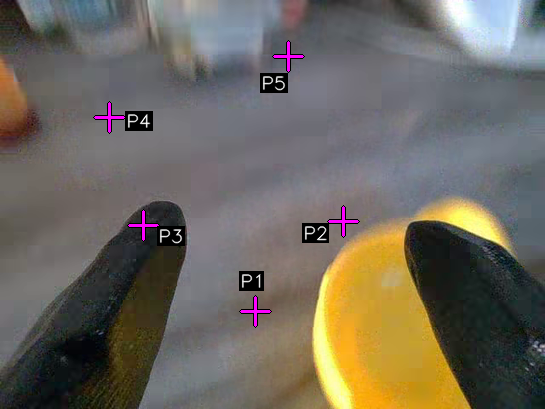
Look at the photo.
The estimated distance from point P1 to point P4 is twenty-one centimetres.
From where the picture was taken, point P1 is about twenty centimetres away.
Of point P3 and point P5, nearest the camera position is point P3.
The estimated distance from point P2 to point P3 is eighteen centimetres.
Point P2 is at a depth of twenty-four centimetres.
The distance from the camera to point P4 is twenty-nine centimetres.
